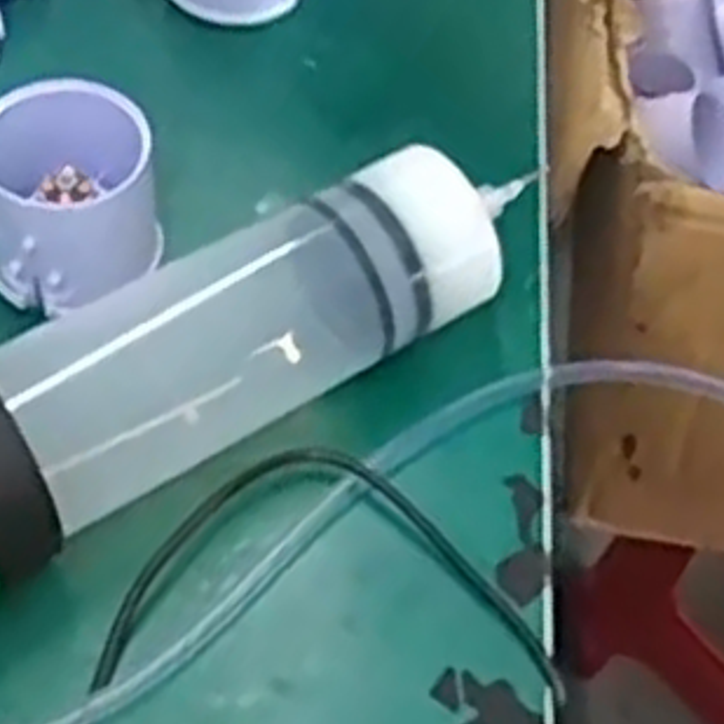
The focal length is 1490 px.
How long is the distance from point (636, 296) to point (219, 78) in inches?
6.88

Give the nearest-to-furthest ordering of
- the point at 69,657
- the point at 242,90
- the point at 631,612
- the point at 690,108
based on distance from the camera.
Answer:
the point at 69,657, the point at 242,90, the point at 690,108, the point at 631,612

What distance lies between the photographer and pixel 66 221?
0.446 metres

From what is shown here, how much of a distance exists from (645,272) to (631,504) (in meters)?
0.196

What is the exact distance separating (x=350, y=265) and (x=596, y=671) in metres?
0.767

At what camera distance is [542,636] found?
1.379 ft

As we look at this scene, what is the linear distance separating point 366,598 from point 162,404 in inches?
3.40

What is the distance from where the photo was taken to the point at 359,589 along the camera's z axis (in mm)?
431

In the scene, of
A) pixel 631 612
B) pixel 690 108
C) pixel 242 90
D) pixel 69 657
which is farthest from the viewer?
pixel 631 612

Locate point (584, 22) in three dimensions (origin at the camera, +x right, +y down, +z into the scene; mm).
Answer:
(85, -129, 558)

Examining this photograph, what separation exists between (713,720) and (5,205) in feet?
2.504

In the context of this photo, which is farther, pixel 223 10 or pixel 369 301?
pixel 223 10

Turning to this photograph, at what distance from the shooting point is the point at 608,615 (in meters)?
1.108

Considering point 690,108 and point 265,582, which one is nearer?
point 265,582

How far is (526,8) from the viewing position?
55.4cm

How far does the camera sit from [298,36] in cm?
54.4

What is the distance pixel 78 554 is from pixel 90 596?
16mm

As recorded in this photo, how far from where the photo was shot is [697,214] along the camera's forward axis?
52.3 centimetres

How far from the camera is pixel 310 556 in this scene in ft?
1.431

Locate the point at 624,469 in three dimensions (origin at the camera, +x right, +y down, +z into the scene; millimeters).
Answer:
(118, 48, 676)

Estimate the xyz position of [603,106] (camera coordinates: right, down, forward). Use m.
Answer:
(0.088, -0.093, 0.536)

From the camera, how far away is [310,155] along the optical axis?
1.694 ft

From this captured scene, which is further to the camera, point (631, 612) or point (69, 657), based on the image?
point (631, 612)
